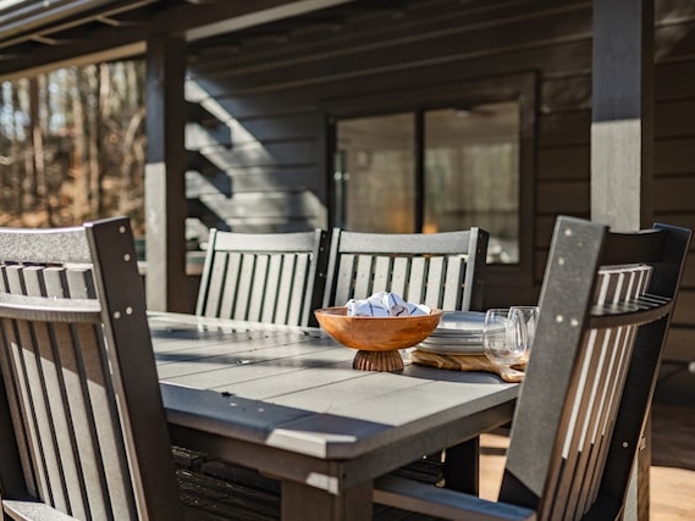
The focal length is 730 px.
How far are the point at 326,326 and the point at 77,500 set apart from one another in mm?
567

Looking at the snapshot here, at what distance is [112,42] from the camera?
4.11 metres

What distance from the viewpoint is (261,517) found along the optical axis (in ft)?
4.92

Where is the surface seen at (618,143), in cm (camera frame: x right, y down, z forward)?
(89, -38, 241)

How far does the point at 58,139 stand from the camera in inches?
446

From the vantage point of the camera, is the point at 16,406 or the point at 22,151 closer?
the point at 16,406

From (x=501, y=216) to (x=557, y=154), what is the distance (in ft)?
8.24

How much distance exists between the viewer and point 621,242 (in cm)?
111

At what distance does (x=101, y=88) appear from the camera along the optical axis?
37.1 feet

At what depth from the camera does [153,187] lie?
3933mm

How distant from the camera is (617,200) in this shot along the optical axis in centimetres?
241

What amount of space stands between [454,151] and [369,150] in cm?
133

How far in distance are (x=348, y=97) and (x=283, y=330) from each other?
3.30 metres

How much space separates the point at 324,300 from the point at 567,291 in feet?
4.81

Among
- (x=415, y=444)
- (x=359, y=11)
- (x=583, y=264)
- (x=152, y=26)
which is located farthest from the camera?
(x=359, y=11)

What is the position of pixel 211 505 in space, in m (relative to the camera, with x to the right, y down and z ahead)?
(-0.29, 0.53, 1.56)

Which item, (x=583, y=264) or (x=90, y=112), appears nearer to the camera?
(x=583, y=264)

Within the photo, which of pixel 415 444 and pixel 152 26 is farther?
pixel 152 26

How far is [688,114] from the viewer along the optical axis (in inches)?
157

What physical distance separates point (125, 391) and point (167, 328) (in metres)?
1.23

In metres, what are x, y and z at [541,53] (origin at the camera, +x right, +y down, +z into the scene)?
(1.16, -1.24, 4.39)

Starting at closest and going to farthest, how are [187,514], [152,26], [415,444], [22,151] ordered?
[415,444], [187,514], [152,26], [22,151]

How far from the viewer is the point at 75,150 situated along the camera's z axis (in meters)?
11.3
